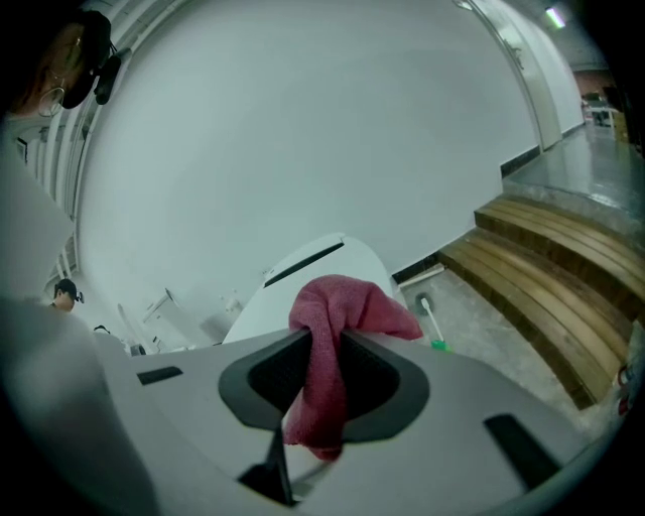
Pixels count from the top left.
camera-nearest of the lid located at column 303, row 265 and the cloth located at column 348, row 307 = cloth
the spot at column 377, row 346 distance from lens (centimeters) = 7
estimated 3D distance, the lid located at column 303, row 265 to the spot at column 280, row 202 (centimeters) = 38
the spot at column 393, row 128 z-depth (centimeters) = 54
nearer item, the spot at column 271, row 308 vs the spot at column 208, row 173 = spot at column 271, row 308
